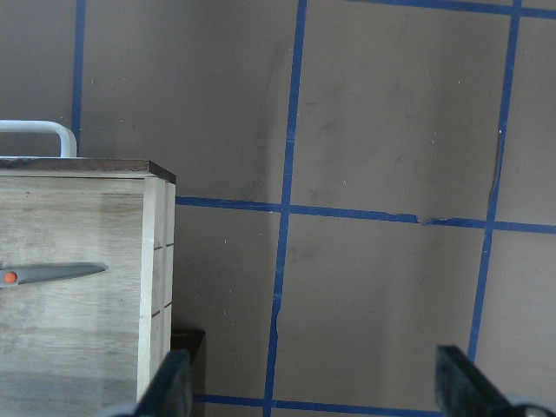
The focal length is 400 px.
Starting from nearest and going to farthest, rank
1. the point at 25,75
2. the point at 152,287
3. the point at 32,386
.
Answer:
the point at 152,287 → the point at 32,386 → the point at 25,75

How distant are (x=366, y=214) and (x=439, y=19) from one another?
22.8 centimetres

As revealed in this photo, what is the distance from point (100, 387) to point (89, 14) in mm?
385

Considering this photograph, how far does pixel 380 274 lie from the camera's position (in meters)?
0.472

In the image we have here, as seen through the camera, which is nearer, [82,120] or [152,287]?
[152,287]

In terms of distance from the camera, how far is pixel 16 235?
0.356m

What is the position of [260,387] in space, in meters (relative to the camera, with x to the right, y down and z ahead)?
(-0.023, 0.213, 0.486)

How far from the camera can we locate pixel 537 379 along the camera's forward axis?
19.12 inches

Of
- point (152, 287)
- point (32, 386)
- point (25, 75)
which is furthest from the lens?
point (25, 75)

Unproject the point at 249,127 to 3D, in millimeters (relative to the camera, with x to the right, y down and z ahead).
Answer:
(-33, -93, 454)

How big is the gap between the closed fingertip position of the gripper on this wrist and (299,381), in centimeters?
35.8

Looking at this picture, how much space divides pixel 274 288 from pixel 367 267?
0.113 m

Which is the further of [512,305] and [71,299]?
[512,305]

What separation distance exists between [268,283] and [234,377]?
123 mm

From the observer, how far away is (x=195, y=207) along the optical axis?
463 mm

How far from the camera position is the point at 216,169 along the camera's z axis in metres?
0.459

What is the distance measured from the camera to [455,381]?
0.128 m

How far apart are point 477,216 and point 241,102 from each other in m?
0.300

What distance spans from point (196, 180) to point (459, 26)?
33.7cm

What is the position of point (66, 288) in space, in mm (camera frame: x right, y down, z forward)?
(-187, 69, 355)

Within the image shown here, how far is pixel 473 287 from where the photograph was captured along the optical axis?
0.474 meters

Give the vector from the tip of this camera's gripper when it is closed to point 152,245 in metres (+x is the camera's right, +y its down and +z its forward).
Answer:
(-0.109, -0.031, 0.150)

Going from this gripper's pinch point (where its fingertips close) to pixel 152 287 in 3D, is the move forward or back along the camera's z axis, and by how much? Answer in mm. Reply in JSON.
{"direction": "forward", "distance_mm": 149}

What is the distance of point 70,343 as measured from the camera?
0.353 meters

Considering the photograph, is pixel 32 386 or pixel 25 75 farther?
pixel 25 75

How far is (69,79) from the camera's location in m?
0.448

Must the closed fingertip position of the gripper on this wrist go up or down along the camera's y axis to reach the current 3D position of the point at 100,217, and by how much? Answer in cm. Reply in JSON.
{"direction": "up", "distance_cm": 5.1}
